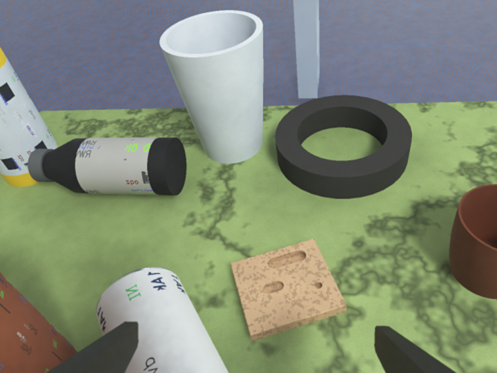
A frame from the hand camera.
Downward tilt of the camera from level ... 44°
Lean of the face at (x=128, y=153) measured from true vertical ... 67°
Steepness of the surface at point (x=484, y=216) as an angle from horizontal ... 84°
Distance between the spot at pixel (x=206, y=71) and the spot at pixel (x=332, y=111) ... 13.8 cm
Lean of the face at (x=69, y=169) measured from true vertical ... 35°
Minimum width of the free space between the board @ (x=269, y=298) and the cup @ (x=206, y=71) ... 11.1 cm
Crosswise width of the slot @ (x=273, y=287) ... 0.8 cm
